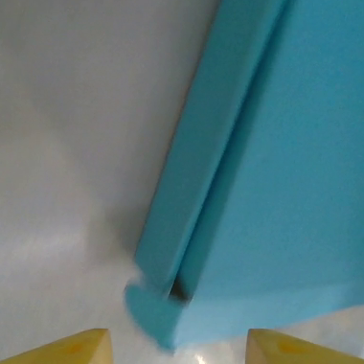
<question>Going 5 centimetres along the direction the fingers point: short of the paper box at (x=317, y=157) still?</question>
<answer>Yes.</answer>
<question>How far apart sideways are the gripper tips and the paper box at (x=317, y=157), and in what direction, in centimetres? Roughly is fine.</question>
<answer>Right: 6 centimetres.</answer>
